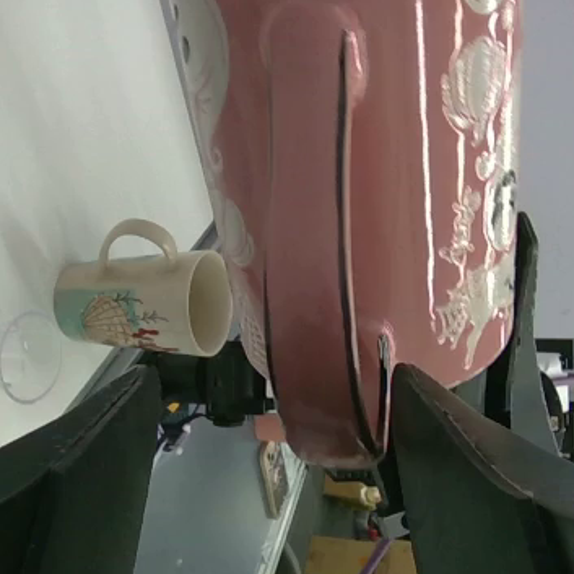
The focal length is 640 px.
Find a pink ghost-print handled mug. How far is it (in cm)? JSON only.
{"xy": [348, 36], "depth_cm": 11.9}
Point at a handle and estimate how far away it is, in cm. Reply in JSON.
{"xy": [313, 36], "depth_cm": 11.9}
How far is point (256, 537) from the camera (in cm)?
101.9
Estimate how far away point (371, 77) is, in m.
0.125
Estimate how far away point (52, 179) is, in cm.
56.1
